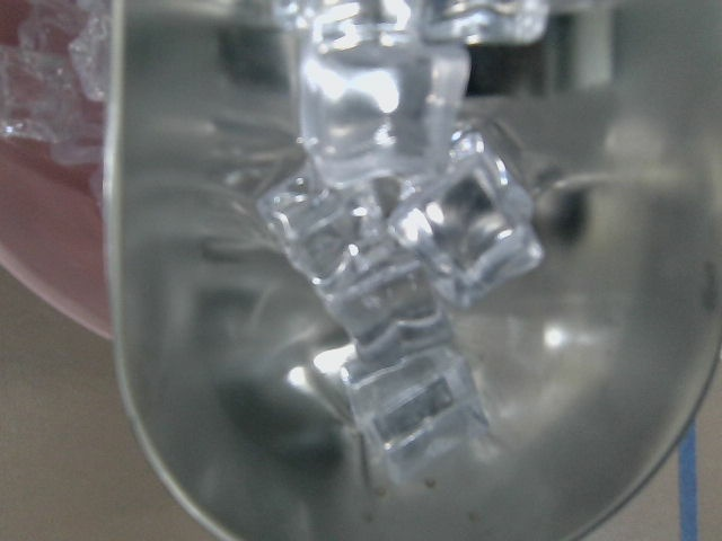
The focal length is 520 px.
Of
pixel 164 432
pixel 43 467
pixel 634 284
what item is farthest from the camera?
pixel 43 467

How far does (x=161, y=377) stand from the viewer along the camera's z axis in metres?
0.071

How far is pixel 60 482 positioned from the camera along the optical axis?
228 mm

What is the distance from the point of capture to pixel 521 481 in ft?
0.268

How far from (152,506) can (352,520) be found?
0.639 ft

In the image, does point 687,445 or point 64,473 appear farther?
point 687,445

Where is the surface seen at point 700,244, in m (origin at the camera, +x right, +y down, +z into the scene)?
(0.060, -0.004, 0.093)

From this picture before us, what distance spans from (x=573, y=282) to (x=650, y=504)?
0.767ft

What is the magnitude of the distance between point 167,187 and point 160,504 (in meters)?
0.204

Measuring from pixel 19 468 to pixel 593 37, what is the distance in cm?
26.4

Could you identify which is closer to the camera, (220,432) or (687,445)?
(220,432)

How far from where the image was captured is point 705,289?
0.090m

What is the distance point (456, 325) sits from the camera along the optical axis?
9.7cm

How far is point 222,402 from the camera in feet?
0.255

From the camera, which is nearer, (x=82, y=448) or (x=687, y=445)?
(x=82, y=448)

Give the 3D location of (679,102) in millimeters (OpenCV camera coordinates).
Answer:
(62, -33, 102)

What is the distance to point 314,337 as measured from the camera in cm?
9.0

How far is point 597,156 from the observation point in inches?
4.14

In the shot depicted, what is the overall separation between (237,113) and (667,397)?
0.281ft

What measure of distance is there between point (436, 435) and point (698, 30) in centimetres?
9.1

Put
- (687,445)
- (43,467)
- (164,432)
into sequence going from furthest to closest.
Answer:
(687,445), (43,467), (164,432)

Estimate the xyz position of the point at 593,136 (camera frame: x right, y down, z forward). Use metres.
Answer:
(0.047, -0.027, 0.106)

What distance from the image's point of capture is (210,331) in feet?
0.266
